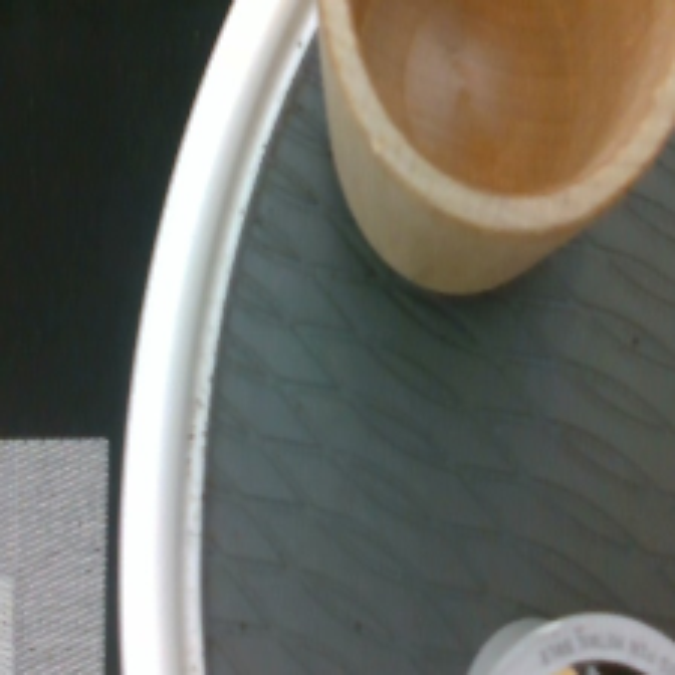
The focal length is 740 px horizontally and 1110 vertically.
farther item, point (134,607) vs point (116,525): point (116,525)
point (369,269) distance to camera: 178 millimetres
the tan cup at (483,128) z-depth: 161 millimetres
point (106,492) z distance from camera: 353 millimetres
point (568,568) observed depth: 173 millimetres
